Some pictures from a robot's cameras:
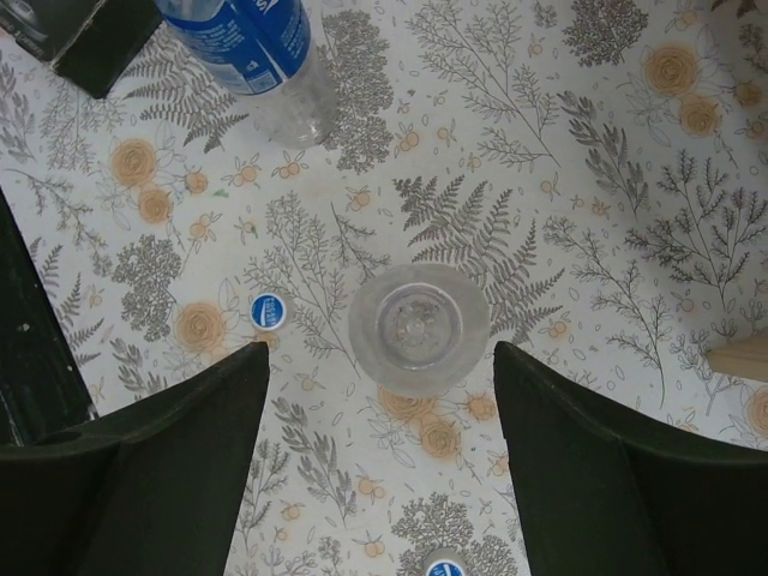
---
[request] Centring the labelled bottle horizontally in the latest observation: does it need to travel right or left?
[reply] right
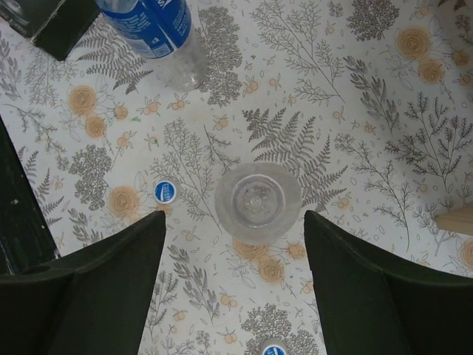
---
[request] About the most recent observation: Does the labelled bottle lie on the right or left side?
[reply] left
